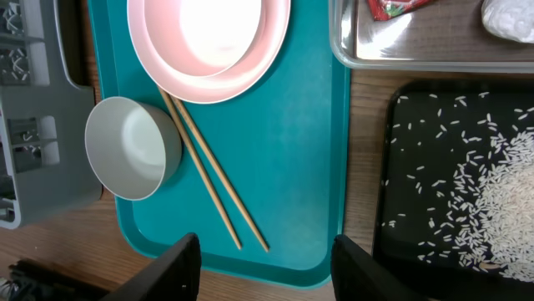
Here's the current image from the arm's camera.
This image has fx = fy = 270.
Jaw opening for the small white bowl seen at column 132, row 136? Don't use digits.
Twelve centimetres.
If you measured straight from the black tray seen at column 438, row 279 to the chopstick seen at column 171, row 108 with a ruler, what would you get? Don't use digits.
Thirty-four centimetres.
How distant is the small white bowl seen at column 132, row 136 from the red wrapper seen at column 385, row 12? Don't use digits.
Thirty-two centimetres.
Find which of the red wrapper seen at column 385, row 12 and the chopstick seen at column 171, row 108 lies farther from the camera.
The chopstick.
